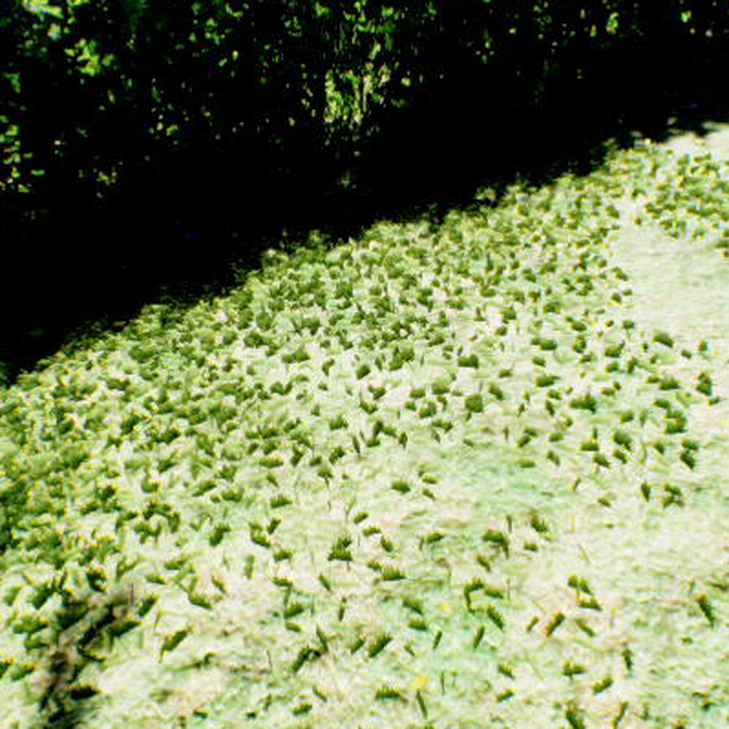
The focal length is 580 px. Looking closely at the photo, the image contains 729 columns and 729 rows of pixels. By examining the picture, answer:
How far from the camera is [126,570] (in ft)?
9.43

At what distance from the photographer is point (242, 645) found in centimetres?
258

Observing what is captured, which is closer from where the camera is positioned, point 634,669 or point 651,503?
point 634,669

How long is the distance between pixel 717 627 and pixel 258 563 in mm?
1994

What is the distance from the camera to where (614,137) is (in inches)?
270

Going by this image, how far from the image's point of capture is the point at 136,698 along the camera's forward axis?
8.08 feet

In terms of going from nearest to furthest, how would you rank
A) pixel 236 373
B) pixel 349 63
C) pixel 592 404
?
1. pixel 592 404
2. pixel 236 373
3. pixel 349 63

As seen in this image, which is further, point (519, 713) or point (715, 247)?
point (715, 247)

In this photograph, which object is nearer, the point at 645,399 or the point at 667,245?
the point at 645,399

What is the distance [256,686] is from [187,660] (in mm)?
335

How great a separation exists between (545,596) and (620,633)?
0.31 meters

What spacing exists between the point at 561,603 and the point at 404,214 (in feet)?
12.7

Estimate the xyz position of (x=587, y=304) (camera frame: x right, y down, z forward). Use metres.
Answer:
(1.62, -0.45, 4.32)

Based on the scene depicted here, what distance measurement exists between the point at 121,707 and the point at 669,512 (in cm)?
263

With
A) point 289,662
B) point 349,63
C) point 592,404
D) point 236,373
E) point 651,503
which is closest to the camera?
point 289,662

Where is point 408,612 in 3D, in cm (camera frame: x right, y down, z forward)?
(19, 108, 264)

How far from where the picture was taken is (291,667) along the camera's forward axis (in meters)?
2.50

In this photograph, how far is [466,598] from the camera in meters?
2.66

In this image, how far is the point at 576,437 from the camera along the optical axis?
11.0 ft

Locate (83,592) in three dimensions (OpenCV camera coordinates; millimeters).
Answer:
(-1357, 1090, 2834)

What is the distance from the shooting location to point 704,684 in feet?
7.84

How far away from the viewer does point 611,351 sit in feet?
12.6

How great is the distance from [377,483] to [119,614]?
4.52 feet
